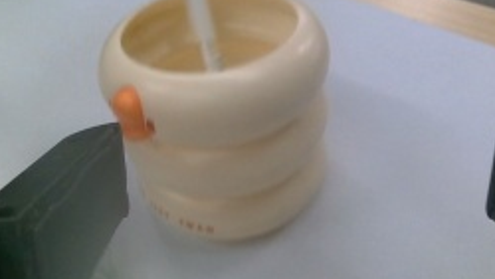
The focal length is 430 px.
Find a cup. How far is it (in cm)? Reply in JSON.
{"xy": [224, 127], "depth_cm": 16.4}
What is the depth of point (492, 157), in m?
0.247
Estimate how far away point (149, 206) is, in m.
0.238
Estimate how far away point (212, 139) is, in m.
0.166
